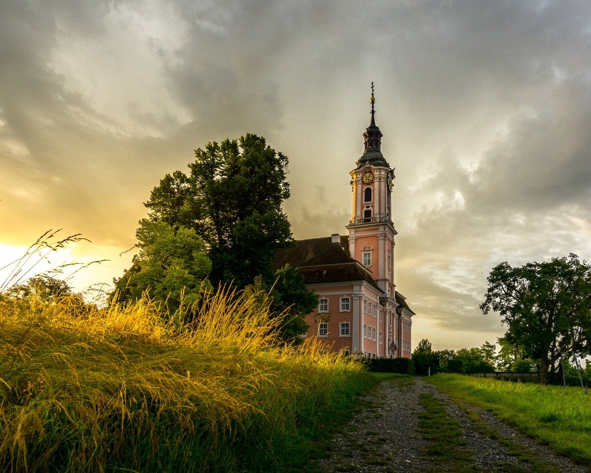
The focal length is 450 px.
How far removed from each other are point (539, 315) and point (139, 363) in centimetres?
3195

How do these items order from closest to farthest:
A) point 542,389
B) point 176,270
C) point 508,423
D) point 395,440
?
point 395,440, point 508,423, point 542,389, point 176,270

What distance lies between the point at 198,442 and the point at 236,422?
0.65 metres

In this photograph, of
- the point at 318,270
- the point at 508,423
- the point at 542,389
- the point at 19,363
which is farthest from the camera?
the point at 318,270

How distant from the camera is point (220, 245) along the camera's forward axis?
25.4m

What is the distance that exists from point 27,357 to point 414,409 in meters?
10.0

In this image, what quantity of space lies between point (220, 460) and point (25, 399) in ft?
6.20

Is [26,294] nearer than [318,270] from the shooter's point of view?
Yes

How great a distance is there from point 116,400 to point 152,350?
1602 millimetres

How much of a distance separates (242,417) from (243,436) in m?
0.23

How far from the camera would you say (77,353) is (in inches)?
168

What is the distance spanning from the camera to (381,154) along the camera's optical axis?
56656 millimetres

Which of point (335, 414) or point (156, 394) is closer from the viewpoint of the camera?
point (156, 394)

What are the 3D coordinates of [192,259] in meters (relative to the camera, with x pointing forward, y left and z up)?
(22.62, 5.15, -1.14)

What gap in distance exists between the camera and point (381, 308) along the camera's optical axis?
53.9 m

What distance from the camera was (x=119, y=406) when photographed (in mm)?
3598

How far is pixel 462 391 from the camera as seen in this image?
1570cm

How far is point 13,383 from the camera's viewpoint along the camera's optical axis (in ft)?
11.1

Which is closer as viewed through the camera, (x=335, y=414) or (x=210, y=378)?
(x=210, y=378)

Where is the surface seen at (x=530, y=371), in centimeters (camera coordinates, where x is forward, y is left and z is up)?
(3653, -1902, -1092)

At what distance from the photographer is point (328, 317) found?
46.7 metres

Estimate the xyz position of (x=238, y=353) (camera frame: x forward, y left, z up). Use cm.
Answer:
(606, 77, -157)

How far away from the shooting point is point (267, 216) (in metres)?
23.9
